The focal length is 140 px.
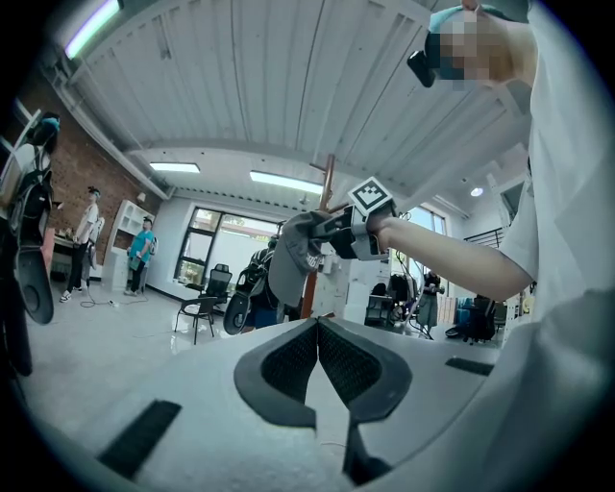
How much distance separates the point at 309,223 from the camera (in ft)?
1.059

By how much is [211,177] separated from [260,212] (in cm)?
148.9

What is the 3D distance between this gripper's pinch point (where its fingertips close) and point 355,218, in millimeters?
208

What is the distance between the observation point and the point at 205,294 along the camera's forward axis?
282.6 cm

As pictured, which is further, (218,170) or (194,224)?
(194,224)

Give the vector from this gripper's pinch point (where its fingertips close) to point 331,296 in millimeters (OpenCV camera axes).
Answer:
(437, 1048, 2988)

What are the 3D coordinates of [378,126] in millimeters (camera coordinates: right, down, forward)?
(789, -1417, 1328)

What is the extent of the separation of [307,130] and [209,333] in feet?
11.284

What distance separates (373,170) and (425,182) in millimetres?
848

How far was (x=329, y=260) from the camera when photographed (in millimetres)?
3151

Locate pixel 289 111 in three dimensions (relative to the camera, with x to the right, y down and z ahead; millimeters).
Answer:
(-248, -1585, 1335)

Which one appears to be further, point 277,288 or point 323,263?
point 323,263

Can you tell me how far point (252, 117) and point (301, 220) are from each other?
6.758 ft

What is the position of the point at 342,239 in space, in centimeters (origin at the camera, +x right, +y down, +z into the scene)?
(7.1, -1.6, 32.2)

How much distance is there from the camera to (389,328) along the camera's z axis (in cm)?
314.2

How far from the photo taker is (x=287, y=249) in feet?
0.944

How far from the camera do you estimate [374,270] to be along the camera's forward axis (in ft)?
12.551

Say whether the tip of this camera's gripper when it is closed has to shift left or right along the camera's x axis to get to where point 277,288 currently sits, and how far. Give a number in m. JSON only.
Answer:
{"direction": "left", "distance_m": 0.075}

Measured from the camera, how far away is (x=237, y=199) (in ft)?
11.626

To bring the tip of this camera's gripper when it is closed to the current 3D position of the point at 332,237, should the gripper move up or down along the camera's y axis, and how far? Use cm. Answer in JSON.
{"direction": "up", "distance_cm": 7.4}

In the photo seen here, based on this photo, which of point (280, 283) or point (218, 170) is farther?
point (218, 170)

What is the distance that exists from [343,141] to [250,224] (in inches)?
124.60

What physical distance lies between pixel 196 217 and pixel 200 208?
31.0 centimetres

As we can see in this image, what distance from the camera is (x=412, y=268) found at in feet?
14.499

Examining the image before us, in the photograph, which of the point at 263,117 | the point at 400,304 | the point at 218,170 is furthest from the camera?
the point at 400,304

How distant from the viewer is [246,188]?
3107 mm

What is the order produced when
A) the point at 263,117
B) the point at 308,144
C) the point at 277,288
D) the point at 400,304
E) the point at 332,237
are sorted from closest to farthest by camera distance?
the point at 277,288 → the point at 332,237 → the point at 263,117 → the point at 308,144 → the point at 400,304
